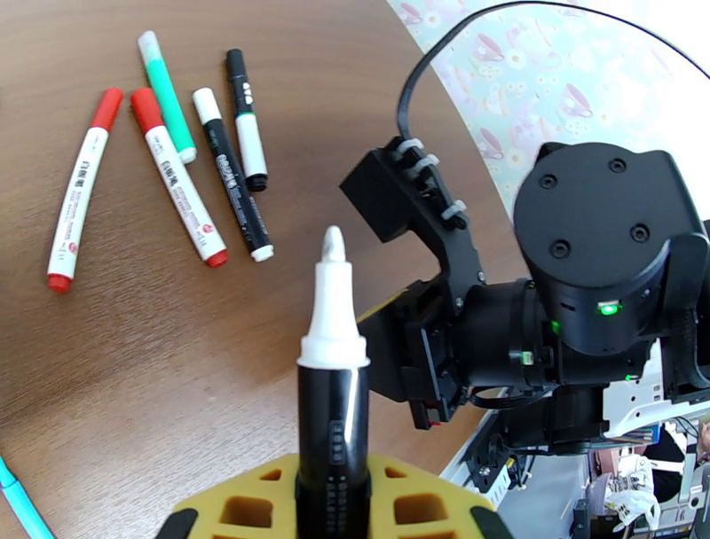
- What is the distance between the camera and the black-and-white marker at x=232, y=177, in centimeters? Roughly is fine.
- 25 cm.
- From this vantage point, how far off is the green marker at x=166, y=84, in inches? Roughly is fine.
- 9 in.
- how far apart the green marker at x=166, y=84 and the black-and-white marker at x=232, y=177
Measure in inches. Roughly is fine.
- 4 in.
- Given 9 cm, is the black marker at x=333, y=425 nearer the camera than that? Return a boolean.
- True
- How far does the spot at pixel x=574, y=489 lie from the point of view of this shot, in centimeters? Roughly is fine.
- 56 cm.
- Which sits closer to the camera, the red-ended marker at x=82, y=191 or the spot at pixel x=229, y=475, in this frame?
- The red-ended marker at x=82, y=191.
